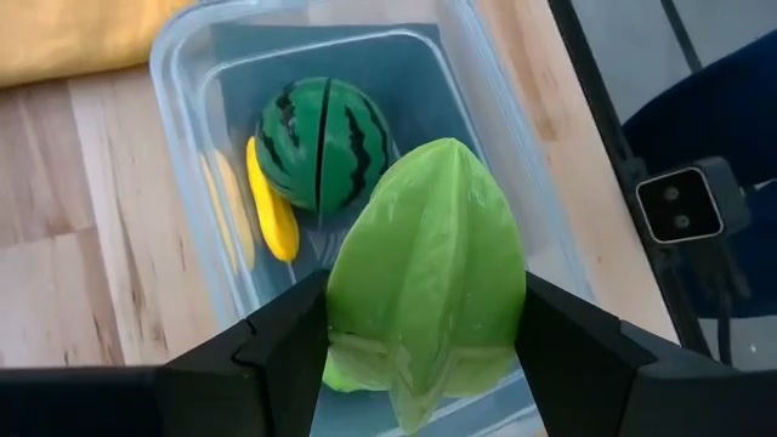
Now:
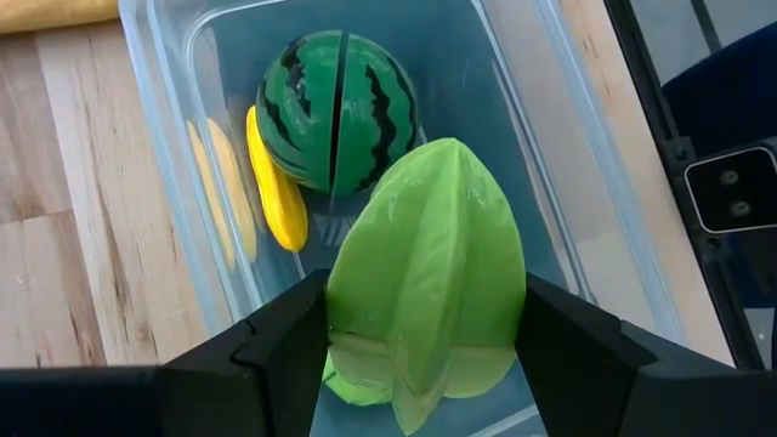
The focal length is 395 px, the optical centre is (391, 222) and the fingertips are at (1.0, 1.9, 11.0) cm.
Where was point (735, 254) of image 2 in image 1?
[684, 262]
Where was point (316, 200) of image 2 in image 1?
[305, 218]
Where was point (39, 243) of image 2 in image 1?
[67, 256]
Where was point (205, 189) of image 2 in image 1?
[215, 209]
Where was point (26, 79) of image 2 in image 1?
[59, 117]
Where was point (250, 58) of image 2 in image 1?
[250, 101]
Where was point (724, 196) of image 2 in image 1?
[668, 210]
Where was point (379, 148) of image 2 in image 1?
[356, 174]
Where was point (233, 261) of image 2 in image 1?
[236, 267]
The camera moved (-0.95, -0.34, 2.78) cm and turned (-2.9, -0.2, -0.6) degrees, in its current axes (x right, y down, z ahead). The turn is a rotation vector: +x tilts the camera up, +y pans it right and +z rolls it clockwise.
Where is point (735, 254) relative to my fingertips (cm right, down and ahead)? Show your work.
Same point in image 1: (684, 262)
Lens distortion: small
Without the rotation = (684, 262) rotated by (2.9, 0.2, 0.6) degrees = (685, 245)
Disparity in x = 685 - 735 = -50 px
Pixels from centre = 685 - 391 = 294 px
Depth = (focal length * move right - pixels from centre * move ahead) / disparity = (395 * (-0.95) - 294 * 2.78) / (-50) = (-375.25 - 817.32) / (-50) = -1192.57 / (-50) = 23.9 cm
Right of the camera ~ 21.1 cm
Down from the camera ~ 2.0 cm
Offset = (right, down, depth) - fingertips = (21.1, 2.0, 23.9) - (1.0, 1.9, 11.0) = (20.1, 0.1, 12.9) cm
If I closed now, would that point be between the fingertips? no
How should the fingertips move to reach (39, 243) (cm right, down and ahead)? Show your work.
Same point in image 1: (67, 256)
Lens distortion: small
Without the rotation = (67, 256) rotated by (2.9, 0.2, 0.6) degrees = (70, 232)
Disparity in x = 70 - 39 = 31 px
Pixels from centre = 70 - 391 = -321 px
Depth = (focal length * move right - pixels from centre * move ahead) / disparity = (395 * (-0.95) - (-321) * 2.78) / 31 = (-375.25 - (-892.38)) / 31 = 517.13 / 31 = 16.7 cm
Right of the camera ~ -15.1 cm
Down from the camera ~ 0.9 cm
Offset = (right, down, depth) - fingertips = (-15.1, 0.9, 16.7) - (1.0, 1.9, 11.0) = (-16.1, -1.0, 5.7) cm
If I closed now, would that point be between the fingertips? no
